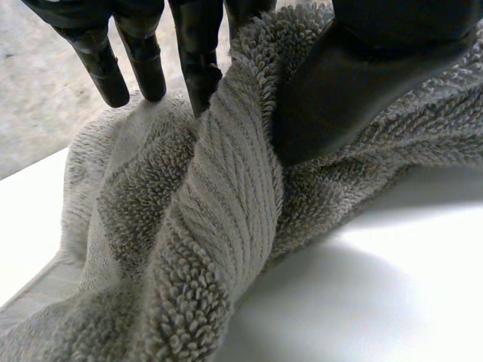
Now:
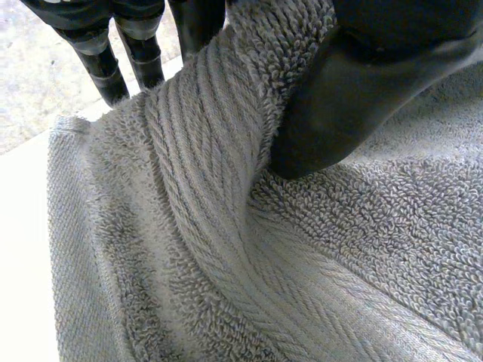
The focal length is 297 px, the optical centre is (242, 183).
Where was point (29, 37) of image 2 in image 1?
out of view
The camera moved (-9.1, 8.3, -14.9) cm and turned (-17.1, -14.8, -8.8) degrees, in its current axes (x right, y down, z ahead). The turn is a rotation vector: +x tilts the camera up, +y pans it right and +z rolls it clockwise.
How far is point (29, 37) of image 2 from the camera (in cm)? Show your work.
In image 1: out of view, so can't triangulate
Depth by eye ≈ 53.3 cm
